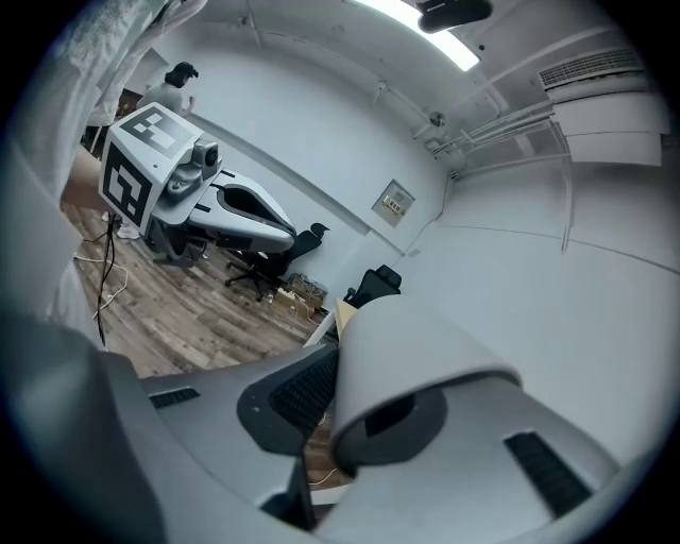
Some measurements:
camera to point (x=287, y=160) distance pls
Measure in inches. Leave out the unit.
66.6
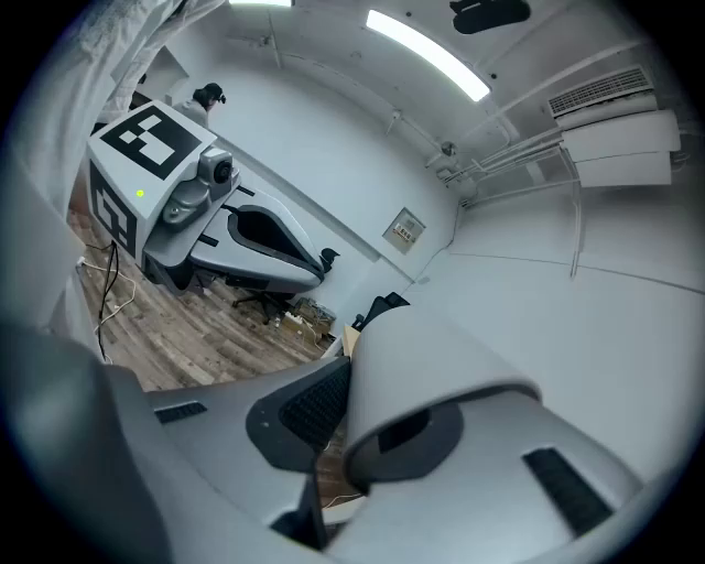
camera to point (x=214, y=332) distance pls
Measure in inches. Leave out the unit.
41.0
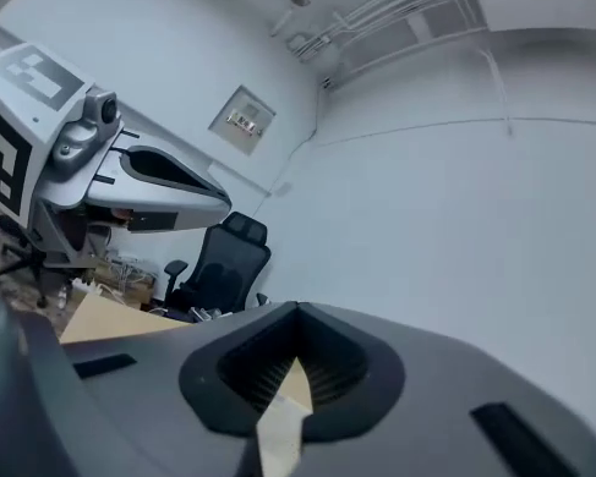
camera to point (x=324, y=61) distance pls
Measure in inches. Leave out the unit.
56.6
